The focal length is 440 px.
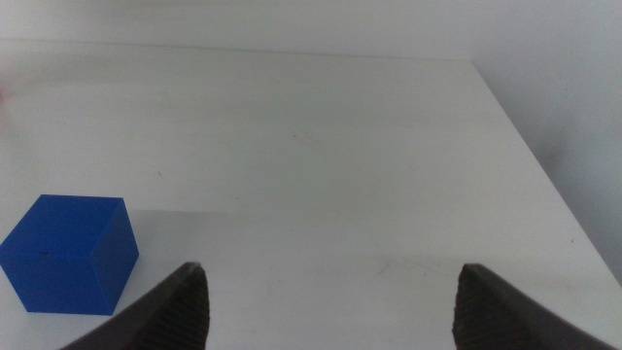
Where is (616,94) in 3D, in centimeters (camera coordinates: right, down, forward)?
(35.4, -9.2, 51.0)

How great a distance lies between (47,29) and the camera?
0.607 meters

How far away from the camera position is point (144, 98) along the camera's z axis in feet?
1.613

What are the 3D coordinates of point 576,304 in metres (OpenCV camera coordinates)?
(0.172, 0.085, 0.286)

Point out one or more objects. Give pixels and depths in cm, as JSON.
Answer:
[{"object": "blue cube", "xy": [71, 255], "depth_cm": 23.8}]

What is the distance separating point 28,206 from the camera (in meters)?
0.343

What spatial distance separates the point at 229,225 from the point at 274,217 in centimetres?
3.5

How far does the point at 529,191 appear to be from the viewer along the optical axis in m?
0.384

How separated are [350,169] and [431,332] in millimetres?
171

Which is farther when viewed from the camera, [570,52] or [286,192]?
[570,52]

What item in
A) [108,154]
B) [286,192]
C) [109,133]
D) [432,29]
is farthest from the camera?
[432,29]

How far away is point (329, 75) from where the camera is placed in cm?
56.9

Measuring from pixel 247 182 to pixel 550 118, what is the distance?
19.56 inches

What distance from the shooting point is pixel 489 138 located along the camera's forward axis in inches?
17.87

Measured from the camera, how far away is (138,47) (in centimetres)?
60.5

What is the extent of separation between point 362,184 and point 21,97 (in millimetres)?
381

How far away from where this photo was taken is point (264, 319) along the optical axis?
0.883ft

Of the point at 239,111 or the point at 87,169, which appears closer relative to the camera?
the point at 87,169
